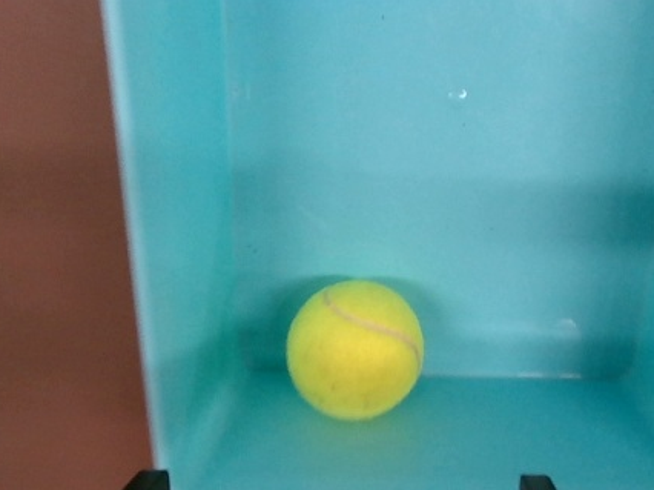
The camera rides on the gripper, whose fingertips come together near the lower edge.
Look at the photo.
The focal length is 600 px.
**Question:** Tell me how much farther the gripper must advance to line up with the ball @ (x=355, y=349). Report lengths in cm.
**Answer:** 10.5 centimeters

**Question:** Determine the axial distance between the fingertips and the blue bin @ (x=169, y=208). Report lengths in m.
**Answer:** 0.070 meters

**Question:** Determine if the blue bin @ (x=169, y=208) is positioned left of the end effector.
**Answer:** yes

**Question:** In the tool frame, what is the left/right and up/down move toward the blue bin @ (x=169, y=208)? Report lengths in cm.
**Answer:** left: 7.2 centimeters and up: 7.6 centimeters

